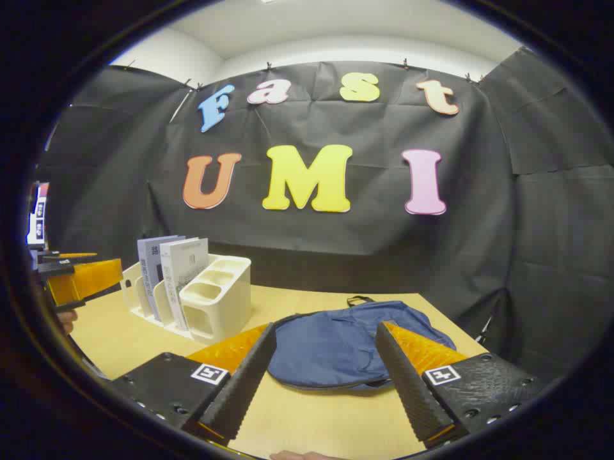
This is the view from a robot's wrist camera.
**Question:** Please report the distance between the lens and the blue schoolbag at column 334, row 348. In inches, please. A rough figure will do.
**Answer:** 13

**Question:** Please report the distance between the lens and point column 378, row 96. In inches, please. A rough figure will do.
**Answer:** 29

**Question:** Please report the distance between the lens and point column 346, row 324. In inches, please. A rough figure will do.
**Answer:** 17

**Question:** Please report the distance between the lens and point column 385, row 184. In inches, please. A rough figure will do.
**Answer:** 28

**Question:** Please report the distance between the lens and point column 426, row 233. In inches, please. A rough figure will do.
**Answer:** 27

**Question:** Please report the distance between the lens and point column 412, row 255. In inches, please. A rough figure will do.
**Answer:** 28

